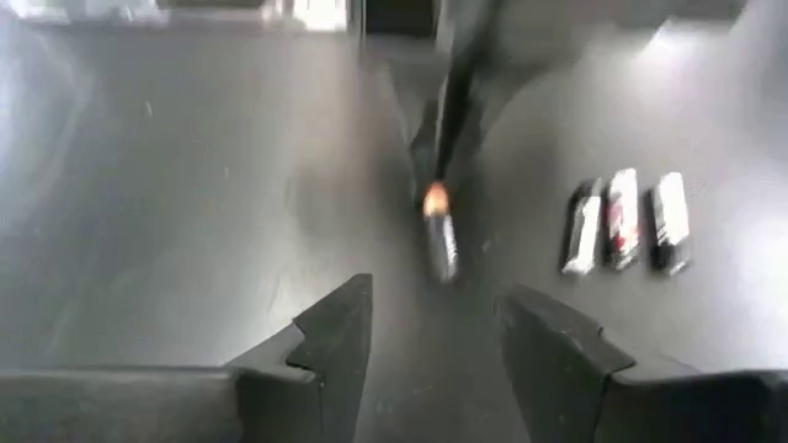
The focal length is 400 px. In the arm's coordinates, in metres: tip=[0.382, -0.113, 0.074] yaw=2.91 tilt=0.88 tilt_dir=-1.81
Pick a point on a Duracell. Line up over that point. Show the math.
Duracell: at (440, 246)
Going straight down, the gripper lands at: (421, 352)
Error right in the image ≈ 0.010 m
Error up in the image ≈ 0.046 m
Image right, in the arm's axes = (cos(yaw), sin(yaw)) = (cos(2.91), sin(2.91)) = (-0.973, 0.230)
Image up, in the arm's axes = (-sin(yaw), cos(yaw)) = (-0.230, -0.973)
Move = error right × image right + error up × image up = 0.010 × (-0.973, 0.230) + 0.046 × (-0.230, -0.973) = (-0.020, -0.042) m
New position = tip + move = (0.382, -0.113) + (-0.020, -0.042) = (0.362, -0.155) m
Length of the move = √((-0.020)² + (-0.042)²) = 0.047 m
Lined up already (within 0.02 m)? 0.047 ≥ 0.02, so no
